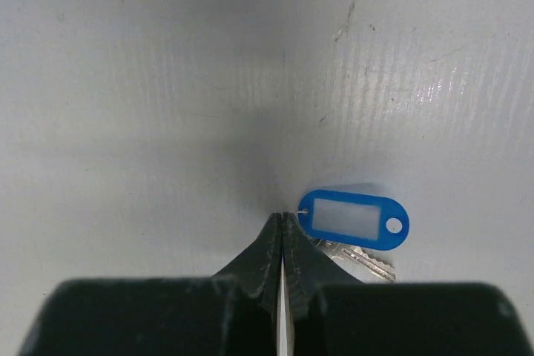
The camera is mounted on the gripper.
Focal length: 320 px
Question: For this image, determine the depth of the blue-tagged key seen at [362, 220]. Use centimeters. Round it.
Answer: That's 15 centimeters.

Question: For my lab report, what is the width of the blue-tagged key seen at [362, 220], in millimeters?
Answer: I'd put it at 25 millimeters.

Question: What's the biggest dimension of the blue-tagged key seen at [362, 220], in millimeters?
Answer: I make the blue-tagged key seen at [362, 220] about 53 millimeters.

